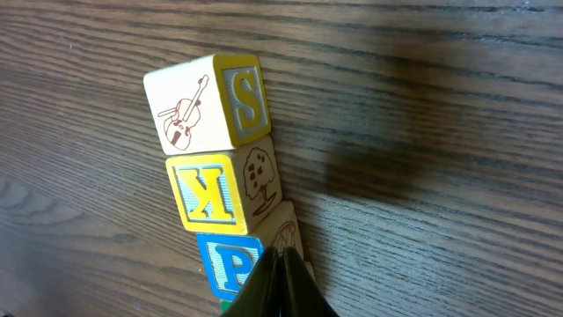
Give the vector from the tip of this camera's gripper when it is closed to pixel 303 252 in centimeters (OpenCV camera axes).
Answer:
(1.1, 0.8, 3.3)

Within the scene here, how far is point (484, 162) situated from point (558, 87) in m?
0.03

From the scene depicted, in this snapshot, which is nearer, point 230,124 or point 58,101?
point 230,124

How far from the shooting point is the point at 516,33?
7.6 cm

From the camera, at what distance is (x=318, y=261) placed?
0.13 meters

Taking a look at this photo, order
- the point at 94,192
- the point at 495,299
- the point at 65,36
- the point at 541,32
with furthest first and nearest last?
the point at 94,192, the point at 65,36, the point at 495,299, the point at 541,32

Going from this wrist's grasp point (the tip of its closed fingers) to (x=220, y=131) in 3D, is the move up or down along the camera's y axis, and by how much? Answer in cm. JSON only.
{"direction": "up", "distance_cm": 4.3}

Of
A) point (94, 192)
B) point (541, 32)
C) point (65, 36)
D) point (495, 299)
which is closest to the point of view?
point (541, 32)

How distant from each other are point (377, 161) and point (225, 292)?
0.255 ft

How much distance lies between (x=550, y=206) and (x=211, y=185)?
4.14 inches

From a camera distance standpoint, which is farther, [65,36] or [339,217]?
[65,36]

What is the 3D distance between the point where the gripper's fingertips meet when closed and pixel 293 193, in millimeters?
33

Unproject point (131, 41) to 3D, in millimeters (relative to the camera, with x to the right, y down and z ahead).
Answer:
(-69, -54, 132)

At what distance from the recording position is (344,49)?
95 millimetres

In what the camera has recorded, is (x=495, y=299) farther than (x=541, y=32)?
Yes

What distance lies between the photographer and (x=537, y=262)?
91mm

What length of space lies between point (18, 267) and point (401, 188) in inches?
14.11

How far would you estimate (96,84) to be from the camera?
15.1cm

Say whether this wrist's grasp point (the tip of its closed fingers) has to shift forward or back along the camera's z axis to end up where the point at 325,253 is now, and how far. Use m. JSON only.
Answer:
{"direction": "forward", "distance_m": 0.028}

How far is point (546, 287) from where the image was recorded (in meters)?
0.09

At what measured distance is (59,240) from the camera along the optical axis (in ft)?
0.73

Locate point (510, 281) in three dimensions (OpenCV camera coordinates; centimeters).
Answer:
(7.8, 4.2, 9.6)

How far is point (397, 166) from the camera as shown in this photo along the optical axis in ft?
0.33

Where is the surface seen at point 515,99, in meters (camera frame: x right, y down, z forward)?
(0.068, -0.017, 0.081)

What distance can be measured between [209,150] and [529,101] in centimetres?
9.5

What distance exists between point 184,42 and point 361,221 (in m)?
0.10

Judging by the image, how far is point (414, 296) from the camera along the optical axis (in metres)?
0.11
